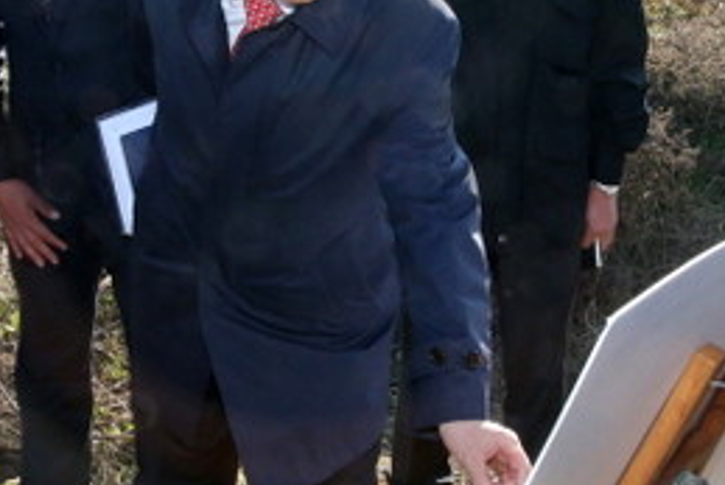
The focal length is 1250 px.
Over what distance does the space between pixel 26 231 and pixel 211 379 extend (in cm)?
104

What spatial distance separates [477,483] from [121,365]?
3.04 metres

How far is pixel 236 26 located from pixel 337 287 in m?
0.51

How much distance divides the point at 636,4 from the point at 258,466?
6.23 feet

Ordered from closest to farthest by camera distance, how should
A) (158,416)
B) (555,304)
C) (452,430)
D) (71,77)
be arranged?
(452,430)
(158,416)
(71,77)
(555,304)

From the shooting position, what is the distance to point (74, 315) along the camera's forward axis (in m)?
3.37

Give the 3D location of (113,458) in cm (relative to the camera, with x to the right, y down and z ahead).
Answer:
(-84, 72, 426)

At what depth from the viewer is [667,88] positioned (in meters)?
6.23

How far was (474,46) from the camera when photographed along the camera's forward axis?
3.52 meters

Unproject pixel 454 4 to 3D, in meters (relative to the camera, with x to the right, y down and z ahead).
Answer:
(0.26, -0.67, 3.49)

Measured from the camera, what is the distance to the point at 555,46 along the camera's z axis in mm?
3457

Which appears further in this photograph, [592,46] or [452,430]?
[592,46]

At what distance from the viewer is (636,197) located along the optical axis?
5824 mm

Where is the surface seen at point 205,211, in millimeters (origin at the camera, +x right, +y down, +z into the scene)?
(-294, -58, 2332)

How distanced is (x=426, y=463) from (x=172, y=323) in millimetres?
1489

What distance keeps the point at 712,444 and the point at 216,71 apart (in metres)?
1.07

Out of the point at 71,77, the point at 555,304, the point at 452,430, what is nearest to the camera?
the point at 452,430

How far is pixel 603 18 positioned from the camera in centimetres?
350

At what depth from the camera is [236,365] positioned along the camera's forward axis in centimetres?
233

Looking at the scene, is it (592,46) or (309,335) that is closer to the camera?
(309,335)

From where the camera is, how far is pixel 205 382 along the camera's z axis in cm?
244

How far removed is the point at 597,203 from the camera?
12.1ft

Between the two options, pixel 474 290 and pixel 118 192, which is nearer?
pixel 474 290
